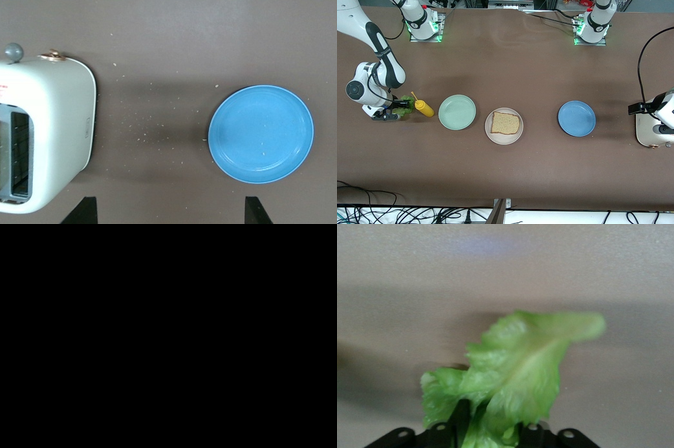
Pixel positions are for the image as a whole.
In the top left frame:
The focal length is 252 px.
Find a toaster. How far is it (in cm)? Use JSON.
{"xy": [40, 130], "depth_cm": 33.3}
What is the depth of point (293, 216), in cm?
53.9
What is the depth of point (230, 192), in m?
0.530
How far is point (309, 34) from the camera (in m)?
0.450
